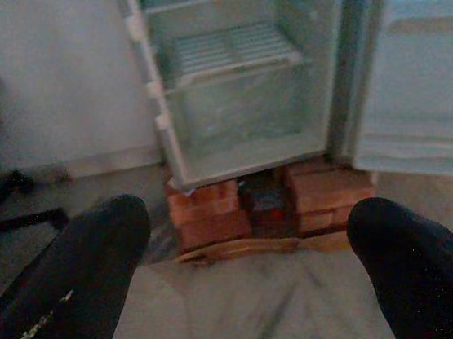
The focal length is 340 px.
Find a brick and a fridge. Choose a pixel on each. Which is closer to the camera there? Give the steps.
Brick: pixel (232, 226), depth ≈ 99.5 cm
Fridge: pixel (259, 85), depth ≈ 85.8 cm
Depths: 85.8 < 99.5
Closer: fridge
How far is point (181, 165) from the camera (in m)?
0.845
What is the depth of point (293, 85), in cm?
88.2
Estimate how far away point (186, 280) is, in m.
0.963
